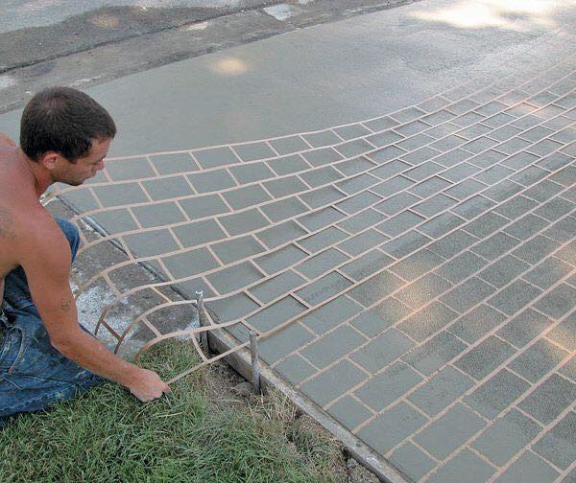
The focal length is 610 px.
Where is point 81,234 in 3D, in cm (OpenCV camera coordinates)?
(-103, -4, 301)

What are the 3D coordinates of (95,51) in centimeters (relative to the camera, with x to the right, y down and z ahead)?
(-179, -177, 562)

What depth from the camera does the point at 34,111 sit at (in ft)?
6.20

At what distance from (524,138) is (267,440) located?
3.13 meters

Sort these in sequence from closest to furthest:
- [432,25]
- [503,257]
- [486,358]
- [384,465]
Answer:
[384,465] < [486,358] < [503,257] < [432,25]

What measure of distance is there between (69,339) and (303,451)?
0.92m

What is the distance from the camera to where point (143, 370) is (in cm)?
230

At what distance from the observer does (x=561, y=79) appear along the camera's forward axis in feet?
17.2

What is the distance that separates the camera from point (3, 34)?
5977 mm

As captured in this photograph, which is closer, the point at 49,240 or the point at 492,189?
the point at 49,240

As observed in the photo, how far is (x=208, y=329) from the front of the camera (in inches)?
103

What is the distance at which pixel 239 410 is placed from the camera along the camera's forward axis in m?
2.36

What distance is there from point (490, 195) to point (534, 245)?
51 centimetres

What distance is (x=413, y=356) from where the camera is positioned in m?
2.62

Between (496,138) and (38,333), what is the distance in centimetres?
338

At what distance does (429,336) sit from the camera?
8.93ft

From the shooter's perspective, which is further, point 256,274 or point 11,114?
point 11,114

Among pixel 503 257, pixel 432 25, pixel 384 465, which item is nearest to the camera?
pixel 384 465

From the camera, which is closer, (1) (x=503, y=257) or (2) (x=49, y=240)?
(2) (x=49, y=240)

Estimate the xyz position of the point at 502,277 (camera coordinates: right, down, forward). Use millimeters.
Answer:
(1092, 183, 3082)

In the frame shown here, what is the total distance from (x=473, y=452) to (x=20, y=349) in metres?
1.68

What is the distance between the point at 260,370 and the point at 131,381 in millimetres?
548

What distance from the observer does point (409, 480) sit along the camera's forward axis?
7.03 feet
